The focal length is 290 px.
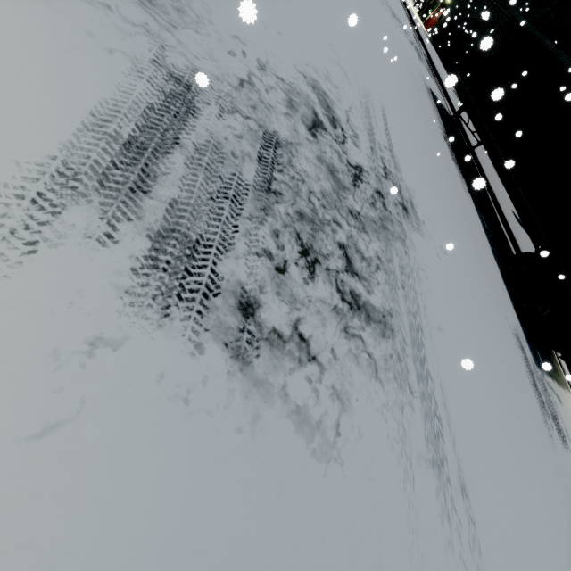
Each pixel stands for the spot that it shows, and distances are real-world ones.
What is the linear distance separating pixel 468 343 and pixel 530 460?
200 centimetres

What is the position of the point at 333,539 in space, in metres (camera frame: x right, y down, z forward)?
(0.32, 1.72, 1.93)

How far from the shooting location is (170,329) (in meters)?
1.81

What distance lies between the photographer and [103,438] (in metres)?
1.39

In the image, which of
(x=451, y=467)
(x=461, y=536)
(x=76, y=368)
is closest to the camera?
(x=76, y=368)

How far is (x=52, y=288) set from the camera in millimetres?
1496

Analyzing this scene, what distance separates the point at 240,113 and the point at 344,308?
2.44m

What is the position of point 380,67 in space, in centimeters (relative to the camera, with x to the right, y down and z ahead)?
(307, -705, 923)

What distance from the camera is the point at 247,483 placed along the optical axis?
1729mm

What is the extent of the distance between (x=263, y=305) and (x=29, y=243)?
1489 millimetres

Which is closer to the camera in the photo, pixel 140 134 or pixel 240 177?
pixel 140 134

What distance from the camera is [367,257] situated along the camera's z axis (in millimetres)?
3768

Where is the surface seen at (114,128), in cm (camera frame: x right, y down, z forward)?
(-125, -115, 209)

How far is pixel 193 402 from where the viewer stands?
1720 millimetres

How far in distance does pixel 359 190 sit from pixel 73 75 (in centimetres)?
360

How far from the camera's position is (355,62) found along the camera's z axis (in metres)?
7.46

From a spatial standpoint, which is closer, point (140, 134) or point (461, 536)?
point (140, 134)

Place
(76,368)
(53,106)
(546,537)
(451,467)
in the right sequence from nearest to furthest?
(76,368), (53,106), (451,467), (546,537)

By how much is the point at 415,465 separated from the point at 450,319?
2.69 meters

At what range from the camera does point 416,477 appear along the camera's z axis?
8.85 ft

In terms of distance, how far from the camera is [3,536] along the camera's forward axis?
1.10 m

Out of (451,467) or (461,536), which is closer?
(461,536)

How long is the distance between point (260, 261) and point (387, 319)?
186cm
